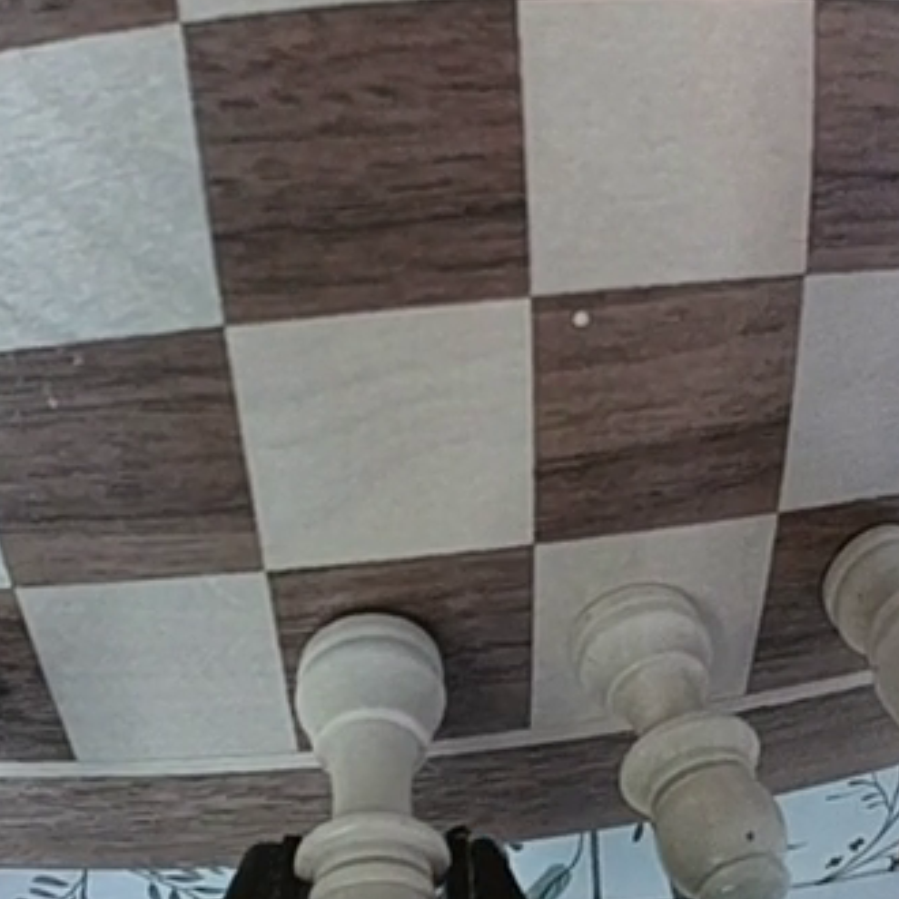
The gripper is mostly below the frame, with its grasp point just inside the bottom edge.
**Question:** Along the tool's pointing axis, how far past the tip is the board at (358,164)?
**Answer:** ~2.4cm

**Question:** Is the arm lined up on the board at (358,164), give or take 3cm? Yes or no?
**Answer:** no

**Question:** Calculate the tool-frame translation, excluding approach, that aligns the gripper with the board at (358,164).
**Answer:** left: 0.1cm, up: 7.1cm

